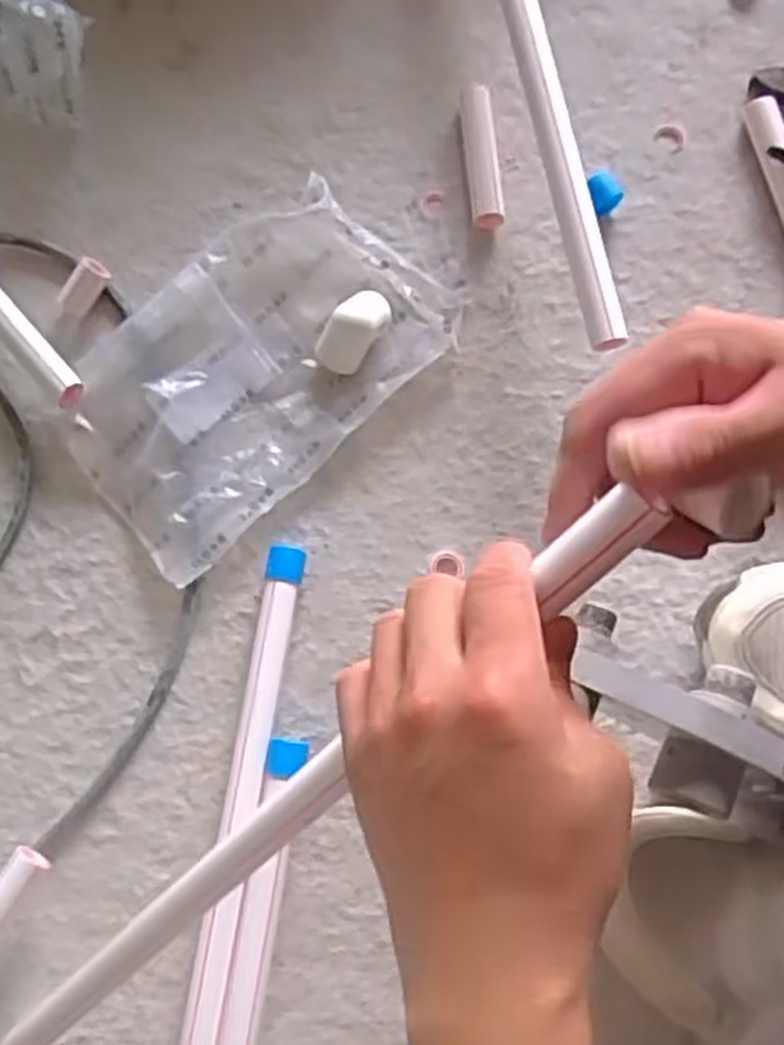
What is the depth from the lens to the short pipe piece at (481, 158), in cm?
58.8
